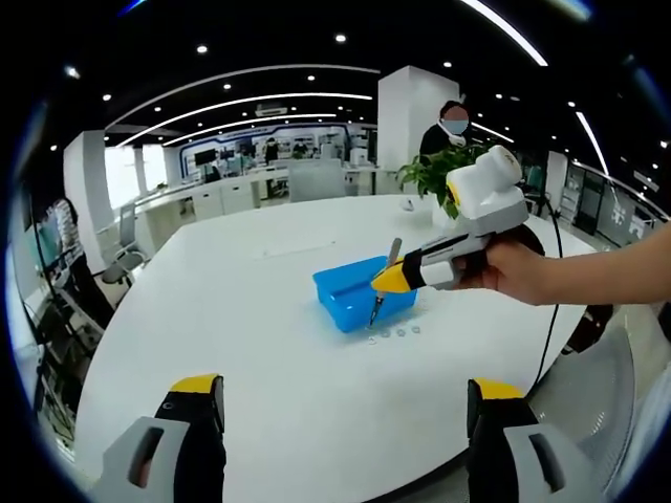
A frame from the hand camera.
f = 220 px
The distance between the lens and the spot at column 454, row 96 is 87 in.
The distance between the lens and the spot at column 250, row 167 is 167 in.
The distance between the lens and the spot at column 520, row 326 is 13 in.
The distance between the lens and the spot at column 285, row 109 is 163 in.
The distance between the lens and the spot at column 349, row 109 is 179 in.
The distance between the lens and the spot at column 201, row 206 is 83 in.
